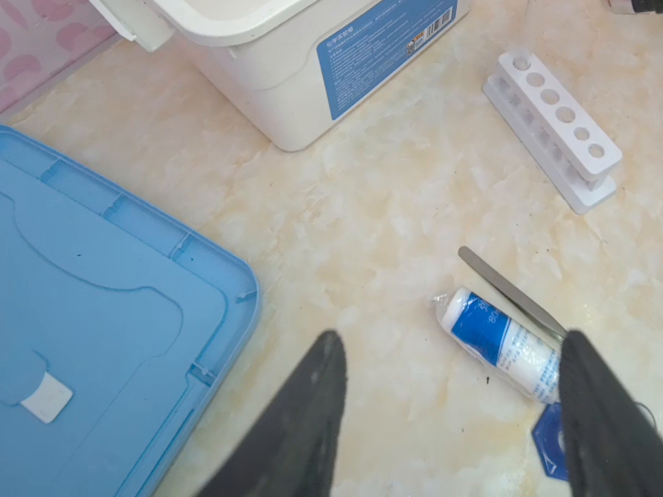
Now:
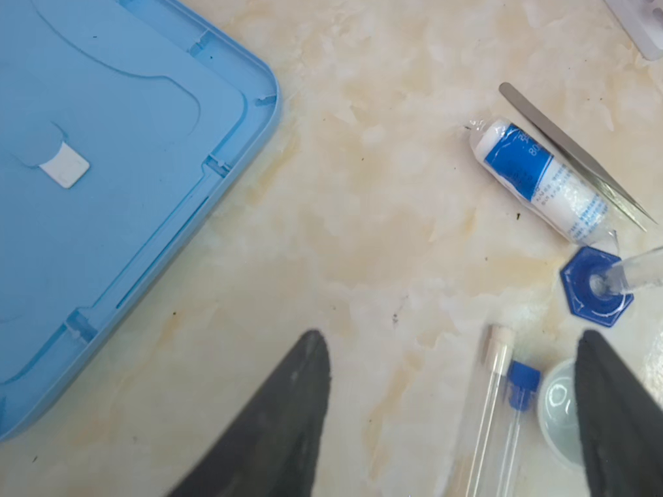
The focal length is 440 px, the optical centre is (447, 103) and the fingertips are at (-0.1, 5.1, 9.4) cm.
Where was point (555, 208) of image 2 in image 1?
[518, 371]
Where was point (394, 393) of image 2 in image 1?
out of view
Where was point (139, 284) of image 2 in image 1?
out of view
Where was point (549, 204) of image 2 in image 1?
[513, 368]
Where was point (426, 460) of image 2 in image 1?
out of view
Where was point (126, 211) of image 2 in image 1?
[109, 439]
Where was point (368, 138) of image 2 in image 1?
[343, 321]
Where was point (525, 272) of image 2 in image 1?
[500, 438]
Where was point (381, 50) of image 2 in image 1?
[350, 230]
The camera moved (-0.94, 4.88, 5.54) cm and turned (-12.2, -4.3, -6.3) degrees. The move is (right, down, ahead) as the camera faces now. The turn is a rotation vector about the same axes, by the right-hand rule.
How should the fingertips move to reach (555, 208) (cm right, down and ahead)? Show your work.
Match in image 1: (518, 371)
Lens distortion: small, but non-square pixels can throw off triangulation
Depth by eye ≈ 26.2 cm
Right of the camera ≈ 6.5 cm
Down from the camera ≈ 5.9 cm
From the fingertips = (right, down, depth) - fingertips = (6.5, 5.9, 26.2) - (-0.1, 5.1, 9.4) = (6.6, 0.8, 16.8) cm
Would closing now pinch that exact spot? no
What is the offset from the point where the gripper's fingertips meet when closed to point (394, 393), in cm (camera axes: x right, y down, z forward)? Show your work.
Match in image 1: out of view, so can't triangulate
Depth by eye ≈ 24.3 cm
Right of the camera ≈ -2.9 cm
Down from the camera ≈ 15.0 cm
From the fingertips = (right, down, depth) - fingertips = (-2.9, 15.0, 24.3) - (-0.1, 5.1, 9.4) = (-2.8, 9.9, 14.9) cm
Would closing now pinch that exact spot? no
